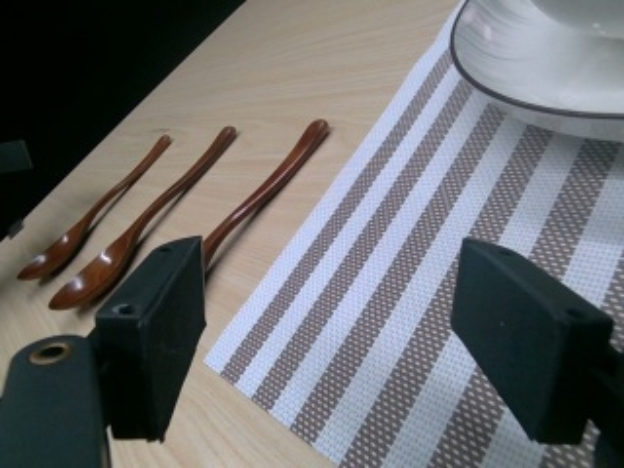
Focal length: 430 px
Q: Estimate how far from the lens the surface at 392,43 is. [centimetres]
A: 29.3 cm
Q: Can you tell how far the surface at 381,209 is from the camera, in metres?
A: 0.189 m
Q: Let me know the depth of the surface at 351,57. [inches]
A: 12.4 in
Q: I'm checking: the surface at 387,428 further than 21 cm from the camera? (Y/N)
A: N
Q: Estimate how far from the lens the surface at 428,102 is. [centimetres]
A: 22.4 cm
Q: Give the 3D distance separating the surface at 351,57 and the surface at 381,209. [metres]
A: 0.174 m
